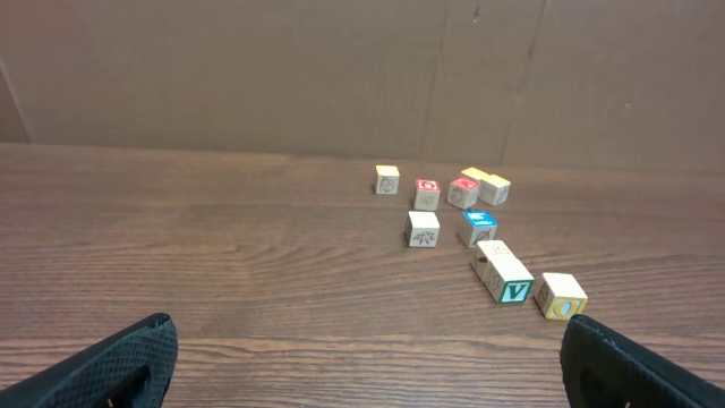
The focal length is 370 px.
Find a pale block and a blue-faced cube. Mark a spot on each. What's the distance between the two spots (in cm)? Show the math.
Pale block: at (560, 295), depth ≈ 31.9 cm
Blue-faced cube: at (477, 224), depth ≈ 40.6 cm
Difference across the image ≈ 7.3 cm
Depth difference = 40.6 − 31.9 = 8.7 cm
Straight-line distance = √(difference across the image² + depth difference²) = √(7.3² + 8.7²) = 11.4 cm
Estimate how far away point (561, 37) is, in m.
0.546
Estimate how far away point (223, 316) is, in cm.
30.3
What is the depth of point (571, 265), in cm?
39.8
